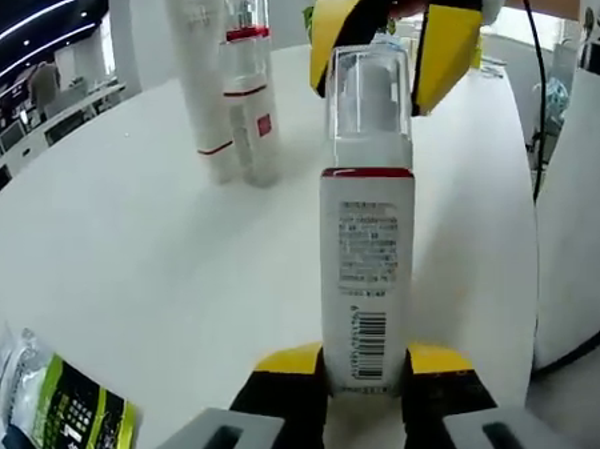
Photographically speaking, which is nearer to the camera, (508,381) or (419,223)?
(508,381)

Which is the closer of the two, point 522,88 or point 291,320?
point 291,320

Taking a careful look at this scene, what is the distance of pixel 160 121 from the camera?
0.465 metres

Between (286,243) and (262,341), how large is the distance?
7.0 centimetres

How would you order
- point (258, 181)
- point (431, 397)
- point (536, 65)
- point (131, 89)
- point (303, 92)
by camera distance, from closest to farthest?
point (431, 397) → point (258, 181) → point (303, 92) → point (536, 65) → point (131, 89)

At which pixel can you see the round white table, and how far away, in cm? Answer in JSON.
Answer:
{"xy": [144, 265], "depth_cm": 18.3}

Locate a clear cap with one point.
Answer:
(368, 108)

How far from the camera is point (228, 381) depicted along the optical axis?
0.117 meters

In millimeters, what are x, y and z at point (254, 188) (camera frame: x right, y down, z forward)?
(-40, -30, 240)

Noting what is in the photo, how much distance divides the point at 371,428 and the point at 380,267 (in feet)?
0.242

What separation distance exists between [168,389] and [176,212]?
0.494ft

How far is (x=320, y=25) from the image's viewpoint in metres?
0.092

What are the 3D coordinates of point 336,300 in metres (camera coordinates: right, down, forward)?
(0.011, 0.024, 0.087)

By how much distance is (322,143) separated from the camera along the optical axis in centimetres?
29.4

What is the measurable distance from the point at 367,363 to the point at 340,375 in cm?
1.1

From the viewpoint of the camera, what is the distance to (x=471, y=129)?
0.989 ft

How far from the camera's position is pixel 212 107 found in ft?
0.684

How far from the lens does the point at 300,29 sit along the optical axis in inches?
86.99

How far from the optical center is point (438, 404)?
0.188 ft
